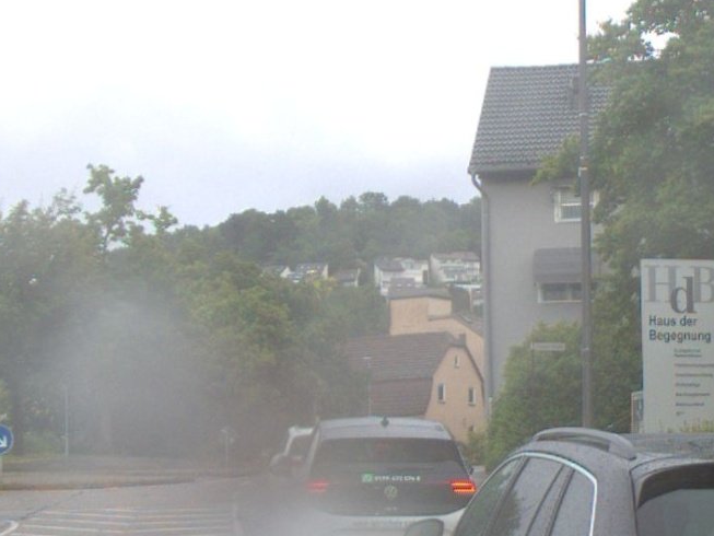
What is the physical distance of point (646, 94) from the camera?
30247 mm

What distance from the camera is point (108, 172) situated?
68.3 meters

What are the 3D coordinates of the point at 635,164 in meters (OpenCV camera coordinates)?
(4.78, -1.69, 30.18)

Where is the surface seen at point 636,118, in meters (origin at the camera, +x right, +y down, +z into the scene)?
(4.92, -2.51, 31.10)

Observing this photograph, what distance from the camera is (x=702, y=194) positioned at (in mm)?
29485

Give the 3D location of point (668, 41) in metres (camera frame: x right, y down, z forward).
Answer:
(5.43, -3.76, 30.76)

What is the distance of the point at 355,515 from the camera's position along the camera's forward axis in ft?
48.6

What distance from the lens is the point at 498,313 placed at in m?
45.8

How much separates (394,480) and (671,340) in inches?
535

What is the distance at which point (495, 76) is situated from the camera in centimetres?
5086

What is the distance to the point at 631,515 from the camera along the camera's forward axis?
4.56 metres

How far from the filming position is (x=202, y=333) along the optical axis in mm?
67701

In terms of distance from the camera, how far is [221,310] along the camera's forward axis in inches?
2956
